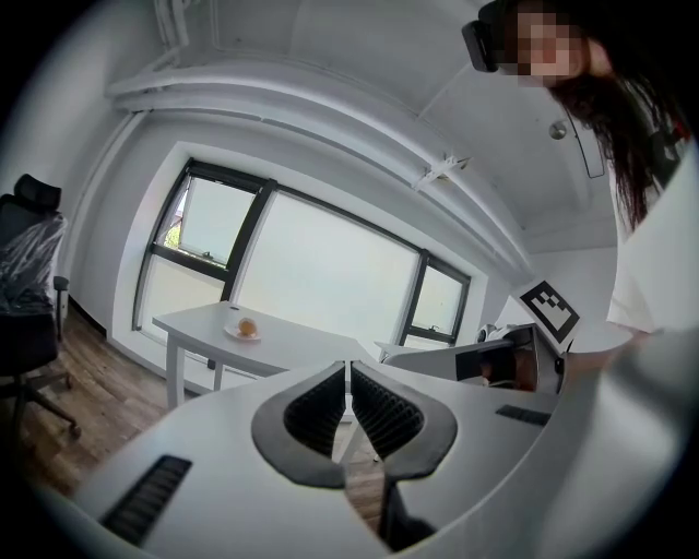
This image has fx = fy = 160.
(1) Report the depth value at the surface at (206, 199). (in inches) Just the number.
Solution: 45.1
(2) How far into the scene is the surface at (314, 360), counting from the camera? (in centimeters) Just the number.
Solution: 56.2
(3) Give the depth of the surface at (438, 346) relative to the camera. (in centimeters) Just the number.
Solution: 184.3
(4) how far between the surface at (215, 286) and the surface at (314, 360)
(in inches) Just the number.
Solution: 45.6
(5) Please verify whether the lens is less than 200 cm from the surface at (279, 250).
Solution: Yes
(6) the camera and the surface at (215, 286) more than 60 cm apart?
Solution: Yes
